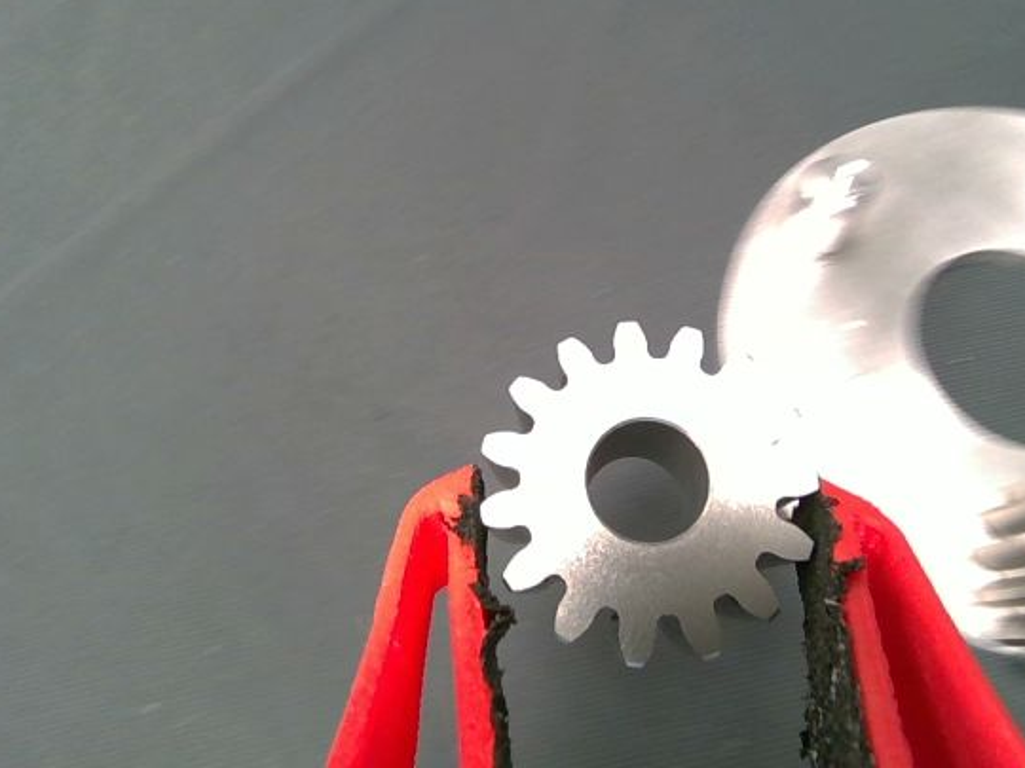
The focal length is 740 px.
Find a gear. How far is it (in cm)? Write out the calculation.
Position in the image: (614, 408)
Edge pixels: (540, 382), (738, 604)
Size in the image = sqrt((738 - 540)^2 + (604 - 382)^2) = 297 px
True size: about 3.4 cm
Distance = focal length * true size / size in the image = 740 * 3.4 / 297 = 8.5 cm
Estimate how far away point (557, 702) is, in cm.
15.2
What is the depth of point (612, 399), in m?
0.089
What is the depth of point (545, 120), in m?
0.207
